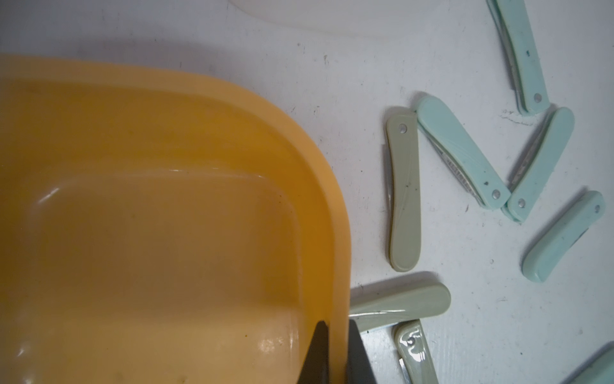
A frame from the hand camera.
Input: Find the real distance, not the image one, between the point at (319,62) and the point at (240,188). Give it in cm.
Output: about 9 centimeters
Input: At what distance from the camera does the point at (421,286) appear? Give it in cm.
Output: about 15 centimeters
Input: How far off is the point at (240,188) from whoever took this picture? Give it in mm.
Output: about 122 millimeters
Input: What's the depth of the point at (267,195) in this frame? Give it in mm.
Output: about 125 millimeters
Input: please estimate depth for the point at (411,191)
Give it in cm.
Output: about 14 centimeters
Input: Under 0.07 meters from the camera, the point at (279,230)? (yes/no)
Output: no
